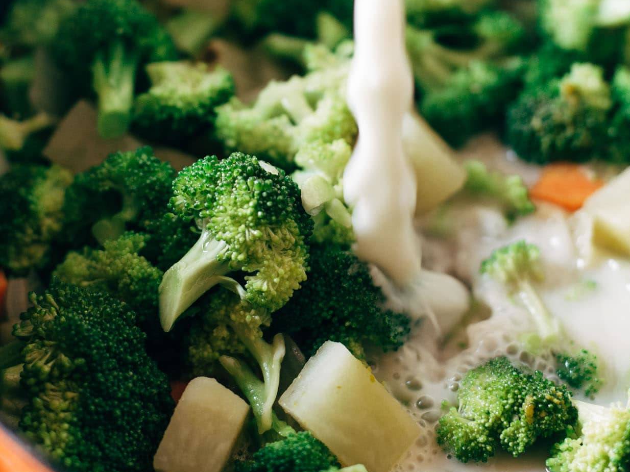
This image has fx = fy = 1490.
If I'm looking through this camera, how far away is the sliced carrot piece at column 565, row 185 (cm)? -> Around 39 cm.
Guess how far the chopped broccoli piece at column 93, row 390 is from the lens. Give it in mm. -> Its depth is about 308 mm.
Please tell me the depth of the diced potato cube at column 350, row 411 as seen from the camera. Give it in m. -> Estimated at 0.32 m.
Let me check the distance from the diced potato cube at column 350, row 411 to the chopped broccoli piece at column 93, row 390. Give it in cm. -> It comes to 5 cm.
